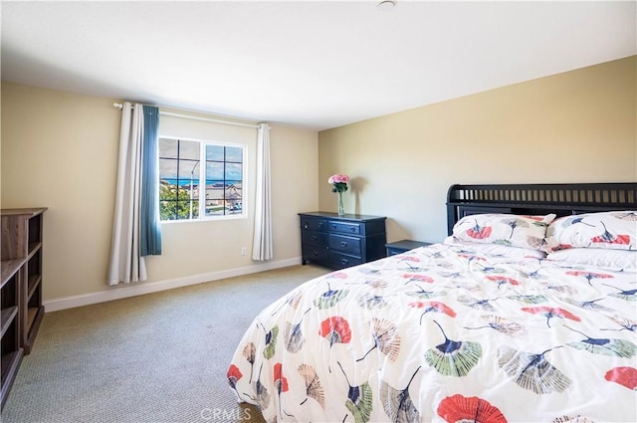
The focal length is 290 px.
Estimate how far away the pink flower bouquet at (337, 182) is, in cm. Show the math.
Edge pixels: (328, 181), (350, 181)
Physical span: about 32.3 cm
Span in the image = 350 - 328 = 22 px
Distance from the camera = focal length * physical span / span in the image = 290 * 32.3 / 22 = 425.8 cm
